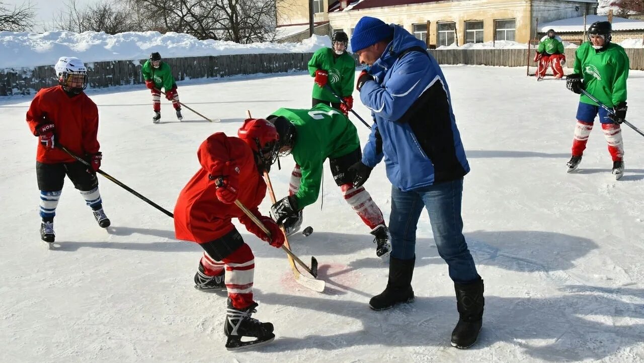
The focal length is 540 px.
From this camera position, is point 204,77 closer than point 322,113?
No

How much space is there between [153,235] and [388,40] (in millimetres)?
2473

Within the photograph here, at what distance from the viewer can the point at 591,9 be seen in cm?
2953

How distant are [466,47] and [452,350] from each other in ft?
72.0

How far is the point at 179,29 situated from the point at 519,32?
1689 centimetres

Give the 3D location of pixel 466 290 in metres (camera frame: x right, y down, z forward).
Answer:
(0.66, 0.50, 2.47)

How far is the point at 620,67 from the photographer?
4695mm

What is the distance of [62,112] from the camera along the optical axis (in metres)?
3.80

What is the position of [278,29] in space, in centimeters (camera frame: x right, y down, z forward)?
(-284, -995, 3559)

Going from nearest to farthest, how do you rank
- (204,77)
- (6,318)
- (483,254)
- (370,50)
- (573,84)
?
(370,50) < (6,318) < (483,254) < (573,84) < (204,77)

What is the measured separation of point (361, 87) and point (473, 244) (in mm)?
1686

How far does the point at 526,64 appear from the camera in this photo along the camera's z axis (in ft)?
63.2

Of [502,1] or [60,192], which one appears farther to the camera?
[502,1]

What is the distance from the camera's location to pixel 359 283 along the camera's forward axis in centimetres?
314

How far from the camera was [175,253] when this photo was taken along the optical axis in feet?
12.0

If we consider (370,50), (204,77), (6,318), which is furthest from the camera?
(204,77)

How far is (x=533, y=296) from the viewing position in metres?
2.87

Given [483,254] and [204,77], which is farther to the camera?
[204,77]

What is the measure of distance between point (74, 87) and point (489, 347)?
3149mm

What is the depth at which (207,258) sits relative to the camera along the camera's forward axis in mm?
2939

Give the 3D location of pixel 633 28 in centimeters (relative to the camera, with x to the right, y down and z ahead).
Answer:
(1317, -645, 2302)

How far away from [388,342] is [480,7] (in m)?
27.3

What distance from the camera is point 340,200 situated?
15.3 ft
